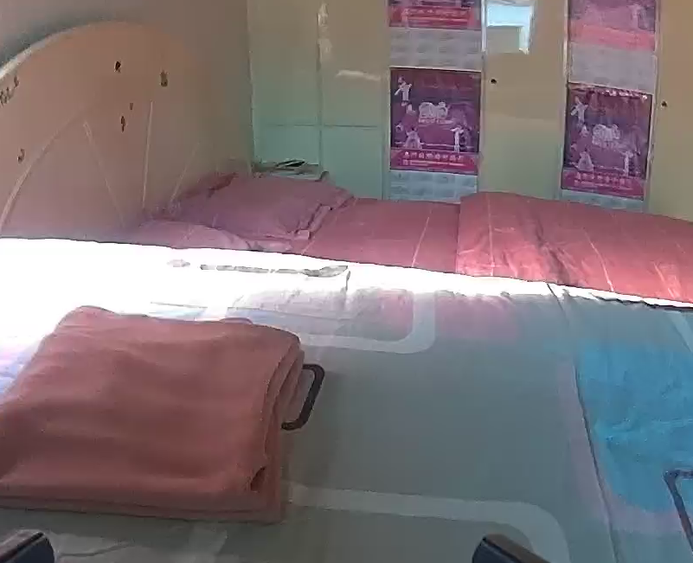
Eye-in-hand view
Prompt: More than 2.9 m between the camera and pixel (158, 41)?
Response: No.

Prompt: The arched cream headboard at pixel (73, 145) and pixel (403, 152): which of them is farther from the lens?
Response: pixel (403, 152)

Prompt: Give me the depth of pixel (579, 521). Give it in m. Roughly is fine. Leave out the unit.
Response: 0.4

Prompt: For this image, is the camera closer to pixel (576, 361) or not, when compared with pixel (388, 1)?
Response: Yes.

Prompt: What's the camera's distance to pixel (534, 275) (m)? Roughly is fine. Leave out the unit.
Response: 1.4

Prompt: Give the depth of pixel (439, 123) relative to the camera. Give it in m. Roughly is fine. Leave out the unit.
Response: 2.7

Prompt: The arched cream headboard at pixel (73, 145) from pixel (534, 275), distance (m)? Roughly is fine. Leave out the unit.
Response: 1.1

